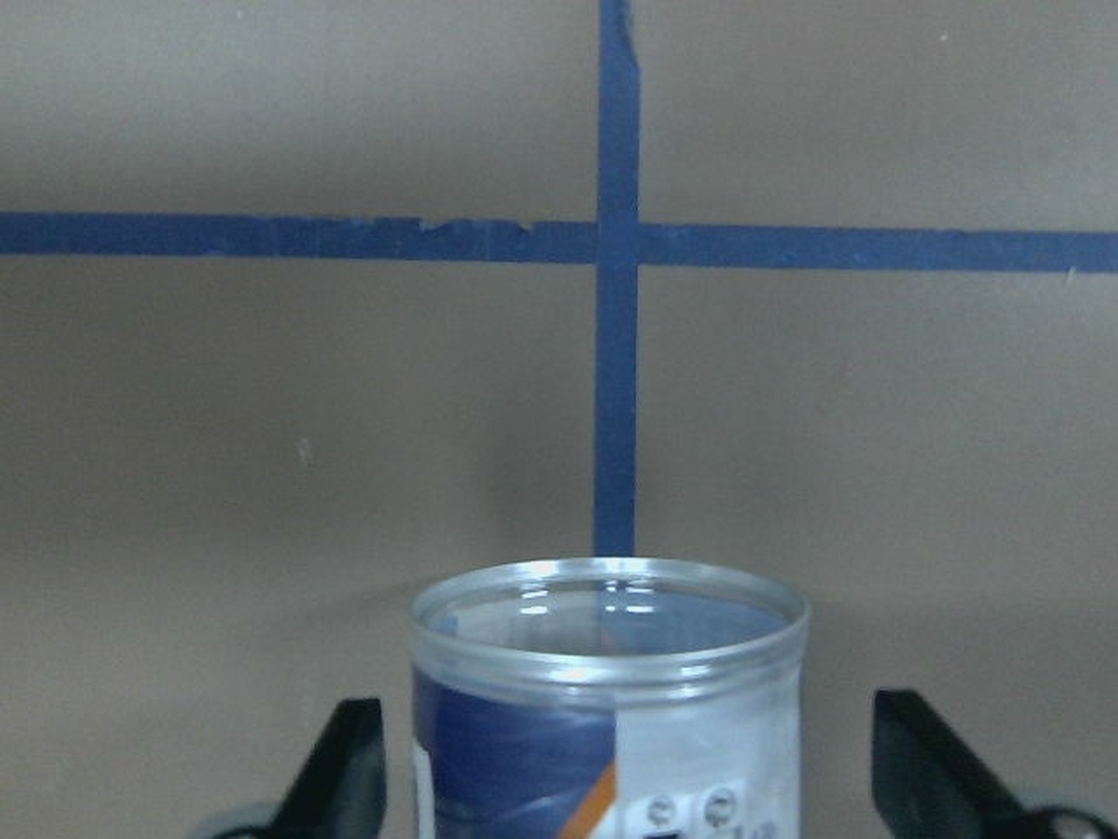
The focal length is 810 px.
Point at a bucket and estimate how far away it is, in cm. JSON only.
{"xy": [612, 701], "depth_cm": 12.3}
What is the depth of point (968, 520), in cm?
19.9
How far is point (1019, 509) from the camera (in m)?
0.20
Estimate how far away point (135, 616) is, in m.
0.19
